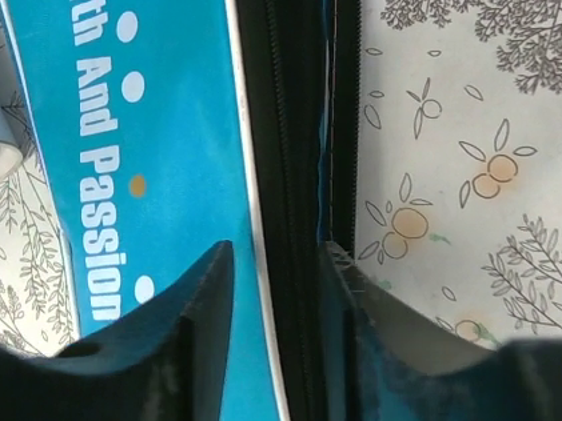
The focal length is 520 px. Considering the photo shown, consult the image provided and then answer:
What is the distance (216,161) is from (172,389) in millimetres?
104

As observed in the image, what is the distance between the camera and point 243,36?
0.156m

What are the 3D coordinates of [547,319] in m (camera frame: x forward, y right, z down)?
(0.177, 0.090, 0.037)

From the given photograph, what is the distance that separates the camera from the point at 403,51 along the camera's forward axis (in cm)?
18.4

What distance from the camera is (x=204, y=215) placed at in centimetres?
17.0

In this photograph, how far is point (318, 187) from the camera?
0.585 feet

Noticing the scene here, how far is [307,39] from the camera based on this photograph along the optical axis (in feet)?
0.571

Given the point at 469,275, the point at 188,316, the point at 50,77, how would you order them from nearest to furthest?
the point at 188,316, the point at 469,275, the point at 50,77

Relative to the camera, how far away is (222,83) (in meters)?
0.163

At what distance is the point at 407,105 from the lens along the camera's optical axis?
18.6cm

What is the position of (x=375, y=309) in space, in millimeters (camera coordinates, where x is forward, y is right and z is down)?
(94, 17, 18)

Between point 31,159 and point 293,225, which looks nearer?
point 293,225

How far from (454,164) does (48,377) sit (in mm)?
165

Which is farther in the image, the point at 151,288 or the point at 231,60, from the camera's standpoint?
the point at 151,288

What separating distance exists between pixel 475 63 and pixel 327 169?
0.204 ft

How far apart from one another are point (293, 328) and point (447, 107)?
92mm

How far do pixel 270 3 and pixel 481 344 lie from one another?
0.446 feet

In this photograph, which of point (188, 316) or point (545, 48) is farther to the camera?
point (545, 48)

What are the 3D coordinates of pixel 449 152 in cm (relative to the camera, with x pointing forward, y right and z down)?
(18.3, 5.9, -2.0)

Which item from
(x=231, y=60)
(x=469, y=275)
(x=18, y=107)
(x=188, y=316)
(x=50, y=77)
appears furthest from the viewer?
(x=18, y=107)

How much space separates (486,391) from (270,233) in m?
0.124

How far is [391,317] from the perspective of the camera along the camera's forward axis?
9.0 centimetres

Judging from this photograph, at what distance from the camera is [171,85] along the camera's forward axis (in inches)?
6.89
